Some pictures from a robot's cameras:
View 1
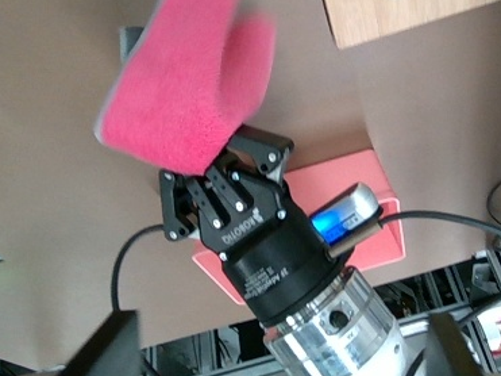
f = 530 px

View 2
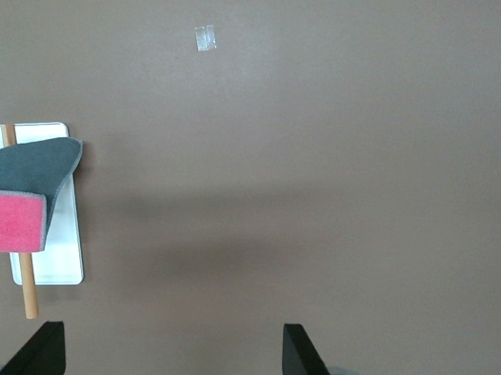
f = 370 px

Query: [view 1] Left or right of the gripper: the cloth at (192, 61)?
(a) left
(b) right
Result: (a) left
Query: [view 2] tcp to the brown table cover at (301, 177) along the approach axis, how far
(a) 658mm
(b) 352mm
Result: (b) 352mm
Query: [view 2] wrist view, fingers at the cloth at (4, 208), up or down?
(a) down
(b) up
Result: (b) up
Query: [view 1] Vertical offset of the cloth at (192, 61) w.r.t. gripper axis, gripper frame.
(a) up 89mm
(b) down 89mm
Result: (a) up 89mm
